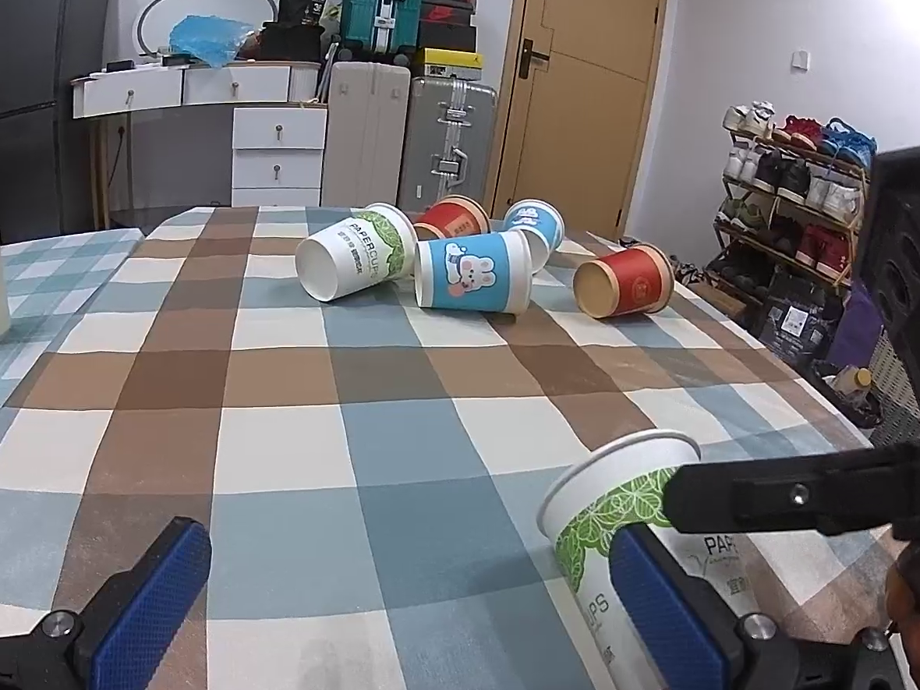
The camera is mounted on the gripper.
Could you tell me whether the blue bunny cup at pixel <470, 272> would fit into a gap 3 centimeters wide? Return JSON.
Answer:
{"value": false}
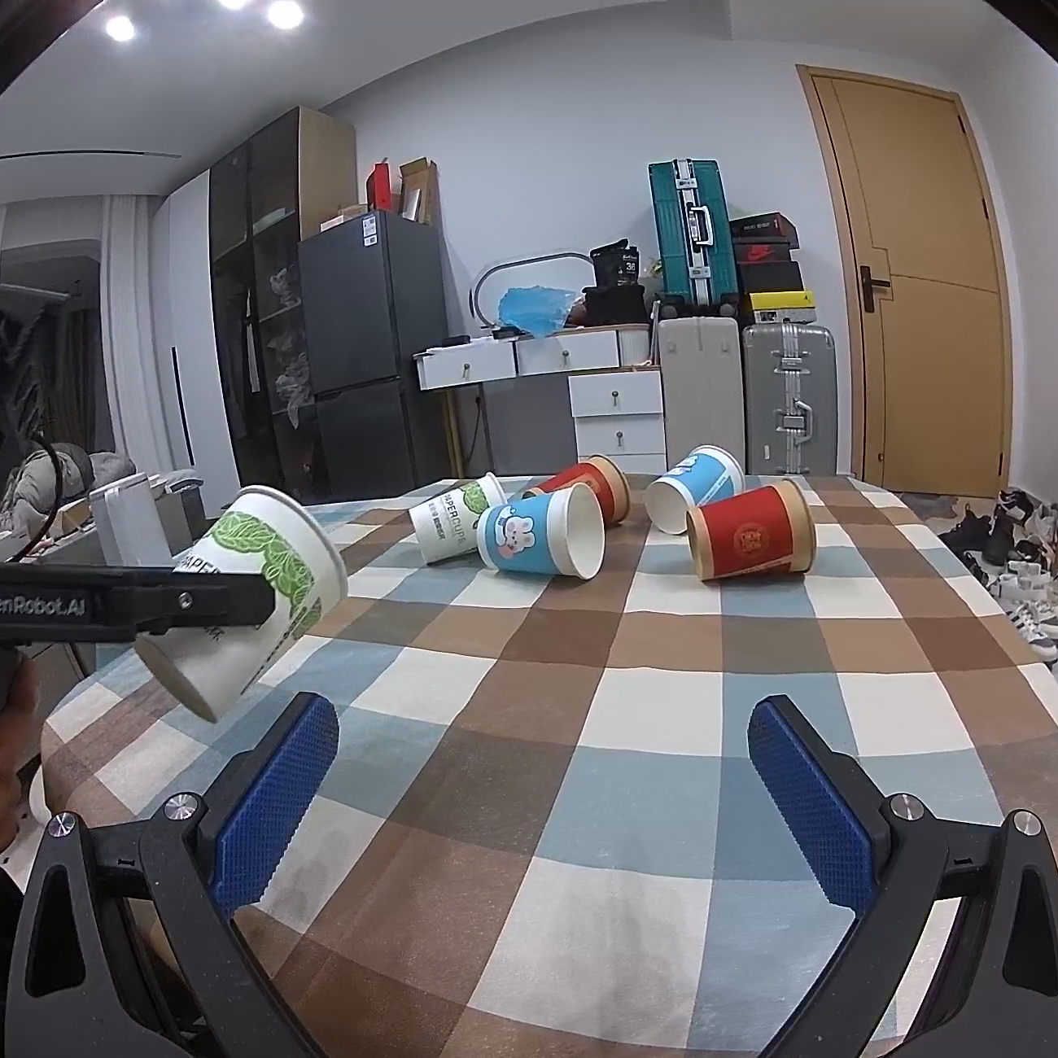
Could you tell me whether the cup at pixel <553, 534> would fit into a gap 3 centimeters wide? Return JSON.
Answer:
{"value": false}
